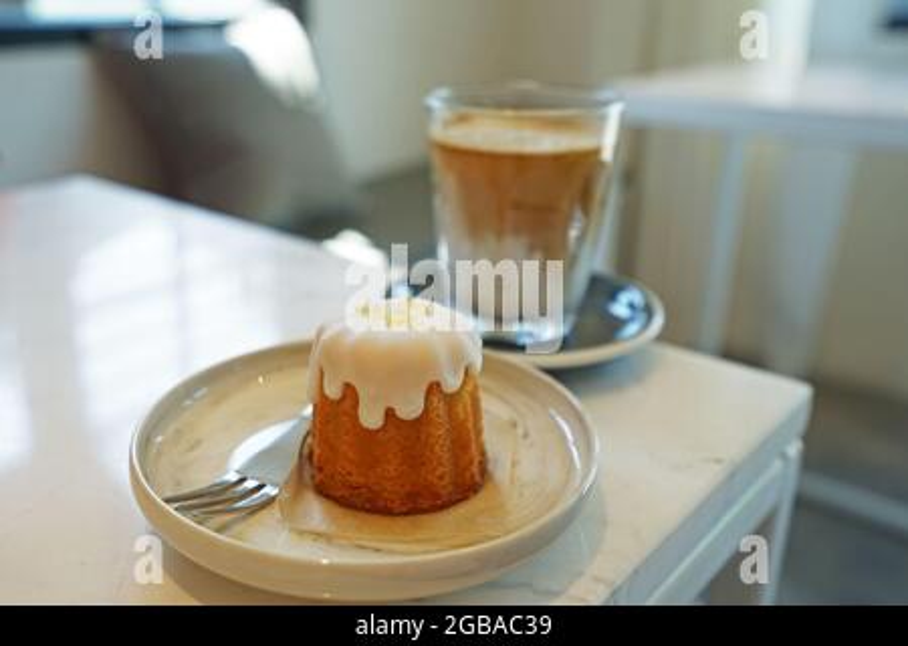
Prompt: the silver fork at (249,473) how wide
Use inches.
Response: 0.8 in wide.

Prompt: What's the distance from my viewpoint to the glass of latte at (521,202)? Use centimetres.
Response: About 52.9 cm from the camera.

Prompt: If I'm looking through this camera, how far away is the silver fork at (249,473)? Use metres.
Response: Close to 0.417 m.

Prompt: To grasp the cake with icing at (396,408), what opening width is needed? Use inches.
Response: Looks like 2.6 in.

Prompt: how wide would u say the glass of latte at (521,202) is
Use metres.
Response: About 0.072 m, judging by the image.

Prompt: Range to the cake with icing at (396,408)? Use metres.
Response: Maybe 0.398 m.

